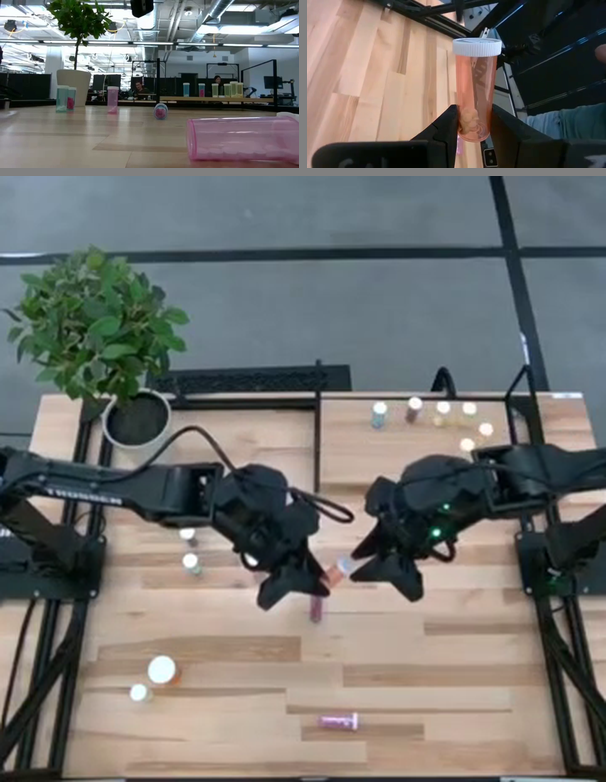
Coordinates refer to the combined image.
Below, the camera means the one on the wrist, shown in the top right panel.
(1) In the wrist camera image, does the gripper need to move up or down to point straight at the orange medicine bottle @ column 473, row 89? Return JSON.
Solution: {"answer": "up"}
